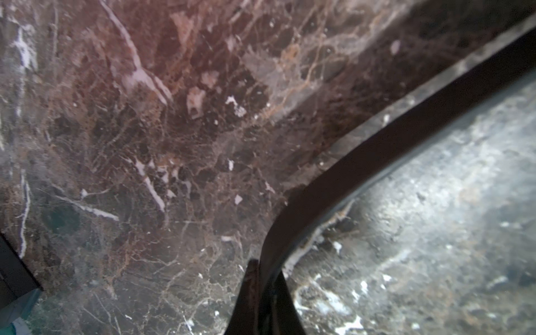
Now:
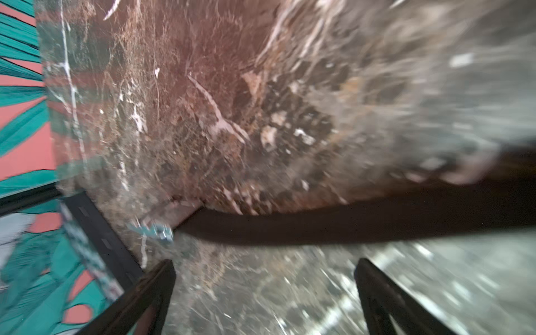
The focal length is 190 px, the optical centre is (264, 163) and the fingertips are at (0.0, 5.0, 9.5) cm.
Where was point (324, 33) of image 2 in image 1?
out of view
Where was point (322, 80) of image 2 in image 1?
[261, 41]
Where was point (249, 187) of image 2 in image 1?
[167, 161]
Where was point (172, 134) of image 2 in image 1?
[73, 78]
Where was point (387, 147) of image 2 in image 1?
[317, 130]
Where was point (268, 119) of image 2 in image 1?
[197, 78]
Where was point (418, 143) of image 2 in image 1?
[345, 130]
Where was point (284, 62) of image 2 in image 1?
[222, 9]
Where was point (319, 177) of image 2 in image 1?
[246, 156]
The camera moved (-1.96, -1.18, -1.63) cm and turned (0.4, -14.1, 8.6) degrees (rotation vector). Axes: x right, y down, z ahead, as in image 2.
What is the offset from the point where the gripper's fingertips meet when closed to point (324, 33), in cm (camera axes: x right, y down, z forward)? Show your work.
Same point in image 1: out of view, so can't triangulate
Depth by eye ≈ 9.9 cm
Right of the camera ≈ 3.2 cm
Down from the camera ≈ -6.4 cm
From the fingertips = (right, down, depth) - fingertips = (3.2, -6.4, 9.9) - (0.0, 5.0, 9.5) = (3.2, -11.4, 0.4) cm
If I closed now, would that point be between the fingertips? no
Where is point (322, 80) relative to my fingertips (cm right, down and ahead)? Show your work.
Same point in image 1: (261, 41)
Lens distortion: small
Without the rotation = (261, 41) rotated by (-0.4, 14.1, -8.6) degrees = (290, 39)
Shift in y = 39 - 80 = -41 px
Pixels from centre = 39 - 163 = -124 px
Depth = (focal length × move down - pixels from centre × move ahead) / shift = (190 × (-1.18) - (-124) × (-1.63)) / (-41) = (-224.2 - 202.12) / (-41) = -426.32 / (-41) = 10.4 cm
Right of the camera ≈ 3.2 cm
Down from the camera ≈ -4.2 cm
From the fingertips = (right, down, depth) - fingertips = (3.2, -4.2, 10.4) - (0.0, 5.0, 9.5) = (3.2, -9.2, 0.9) cm
If I closed now, would that point be between the fingertips? no
